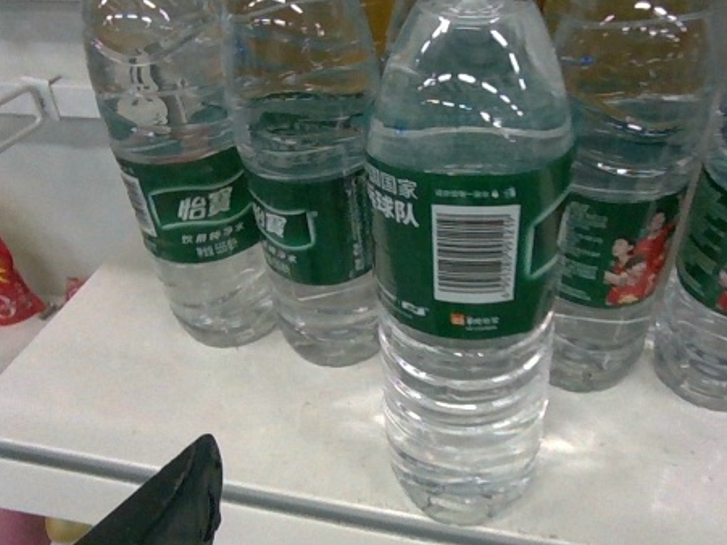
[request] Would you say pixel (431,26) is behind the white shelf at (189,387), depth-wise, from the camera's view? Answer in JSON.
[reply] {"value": false}
